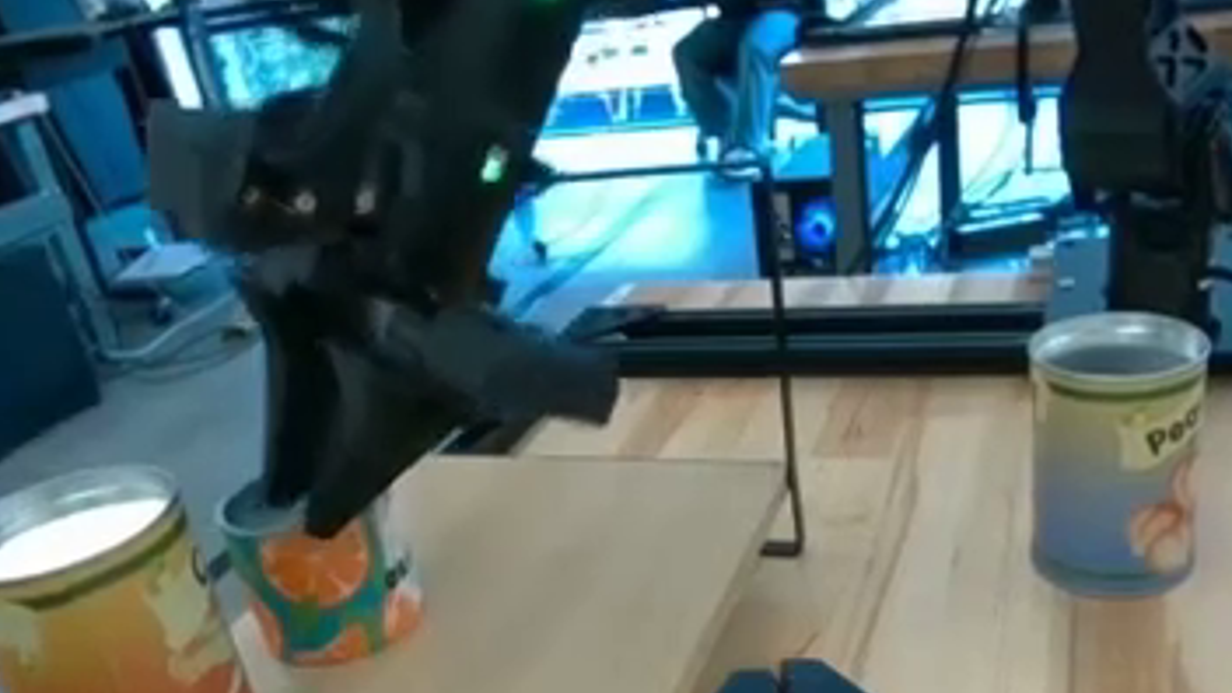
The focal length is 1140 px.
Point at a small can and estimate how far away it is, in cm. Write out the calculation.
Location: (1118, 362)
Endpoints: (1120, 313), (1120, 596)
Apparent size = 596 − 313 = 283 px
Actual size ≈ 11.6 cm
Depth = focal length × actual size ÷ apparent size = 1140 × 11.6 ÷ 283 = 46.7 cm
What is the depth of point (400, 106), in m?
0.331
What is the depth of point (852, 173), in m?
2.077
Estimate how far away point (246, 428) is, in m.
2.961
